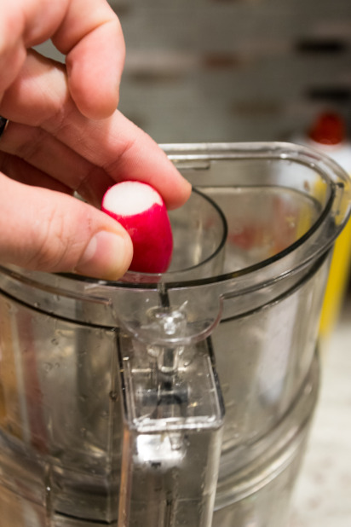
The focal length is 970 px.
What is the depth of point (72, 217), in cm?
32.2
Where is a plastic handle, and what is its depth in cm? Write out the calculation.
Location: (169, 436)
Edges: (168, 526), (169, 349)
Apparent span = √((169 − 168)² + (526 − 349)²) = 177 px
Actual span ≈ 5.8 cm
Depth = focal length × actual span ÷ apparent span = 970 × 5.8 ÷ 177 = 31.8 cm
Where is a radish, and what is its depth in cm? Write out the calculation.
Location: (142, 223)
Edges: (123, 182), (163, 272)
Apparent span = √((163 − 123)² + (272 − 182)²) = 98 px
Actual span ≈ 3.7 cm
Depth = focal length × actual span ÷ apparent span = 970 × 3.7 ÷ 98 = 36.6 cm
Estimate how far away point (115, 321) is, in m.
0.34
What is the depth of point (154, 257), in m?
0.36
